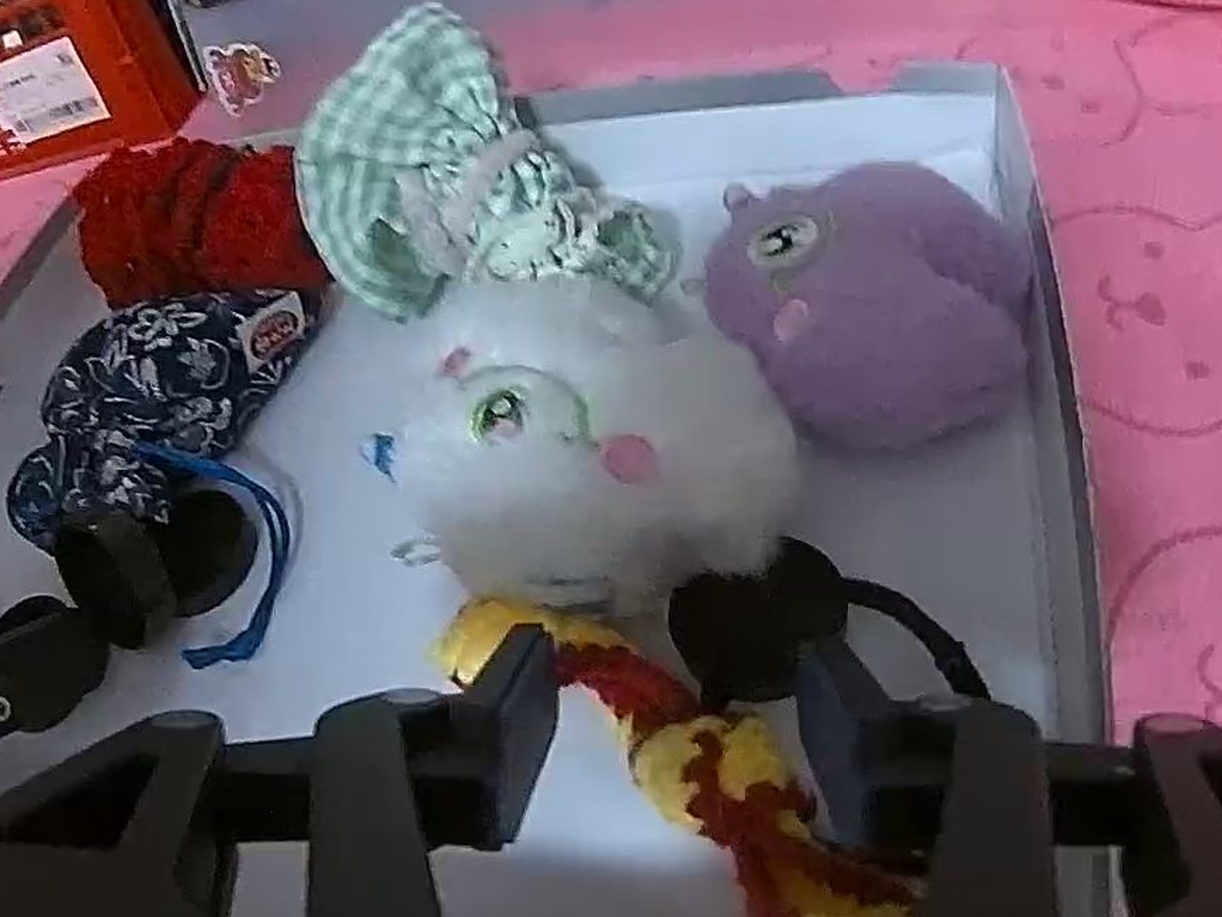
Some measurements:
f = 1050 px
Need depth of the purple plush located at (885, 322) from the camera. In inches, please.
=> The camera is 7.9 in from the purple plush located at (885, 322).
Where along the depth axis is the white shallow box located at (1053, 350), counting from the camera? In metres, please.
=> Somewhere near 0.197 m.
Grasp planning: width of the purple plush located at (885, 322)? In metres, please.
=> Approximately 0.068 m.
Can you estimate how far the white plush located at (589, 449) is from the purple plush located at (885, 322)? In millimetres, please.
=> About 62 mm apart.
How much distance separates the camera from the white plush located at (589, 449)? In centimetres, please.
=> It's 18.4 cm away.
